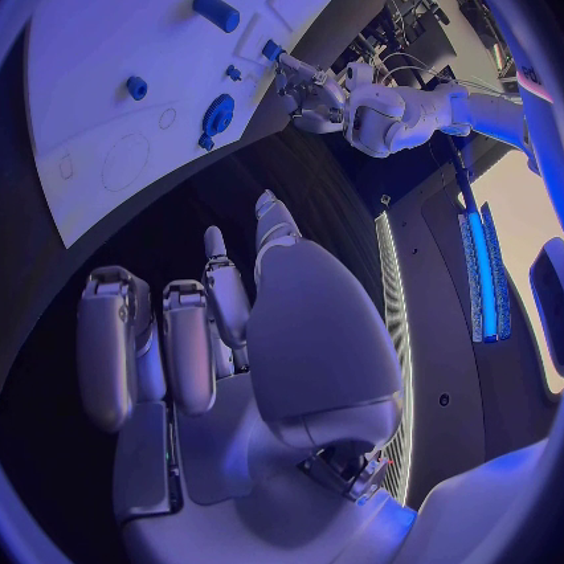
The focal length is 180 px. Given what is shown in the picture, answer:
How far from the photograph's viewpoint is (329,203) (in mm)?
1564

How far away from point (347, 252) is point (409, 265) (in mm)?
944

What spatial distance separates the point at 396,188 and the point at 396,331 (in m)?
2.04

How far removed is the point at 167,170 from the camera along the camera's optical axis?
211 mm

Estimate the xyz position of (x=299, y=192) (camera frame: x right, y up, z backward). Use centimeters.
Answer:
(13.4, 50.8, -120.6)

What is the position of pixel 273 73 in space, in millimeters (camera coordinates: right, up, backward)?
(-8, 322, -251)

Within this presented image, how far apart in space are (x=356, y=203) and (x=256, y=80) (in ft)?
8.20

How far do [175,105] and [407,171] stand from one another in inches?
133.83

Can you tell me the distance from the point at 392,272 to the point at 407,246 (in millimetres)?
367

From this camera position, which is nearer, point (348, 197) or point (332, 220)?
point (332, 220)

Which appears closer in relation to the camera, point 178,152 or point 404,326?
point 178,152

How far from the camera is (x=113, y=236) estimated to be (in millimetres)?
187

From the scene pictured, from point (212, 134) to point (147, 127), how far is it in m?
0.12

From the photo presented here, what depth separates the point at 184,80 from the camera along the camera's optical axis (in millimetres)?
117

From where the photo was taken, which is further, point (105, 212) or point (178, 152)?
point (178, 152)

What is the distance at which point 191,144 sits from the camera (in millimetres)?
221

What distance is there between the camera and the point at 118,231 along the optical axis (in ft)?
0.64

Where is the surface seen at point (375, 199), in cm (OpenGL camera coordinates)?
(150.2, 102.0, -251.2)

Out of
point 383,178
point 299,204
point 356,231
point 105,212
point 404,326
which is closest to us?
point 105,212

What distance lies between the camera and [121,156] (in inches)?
4.52

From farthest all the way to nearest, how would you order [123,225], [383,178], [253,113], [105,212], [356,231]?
[383,178] → [356,231] → [253,113] → [123,225] → [105,212]

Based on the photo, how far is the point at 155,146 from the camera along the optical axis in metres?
0.15

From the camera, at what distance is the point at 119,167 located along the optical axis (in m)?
0.12
